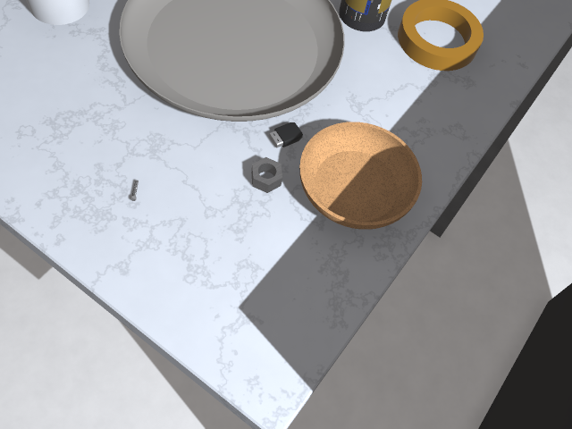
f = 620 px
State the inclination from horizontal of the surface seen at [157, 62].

0°

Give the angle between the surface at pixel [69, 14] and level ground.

87°

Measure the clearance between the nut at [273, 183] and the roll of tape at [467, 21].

256mm

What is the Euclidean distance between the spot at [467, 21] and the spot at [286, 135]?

311mm

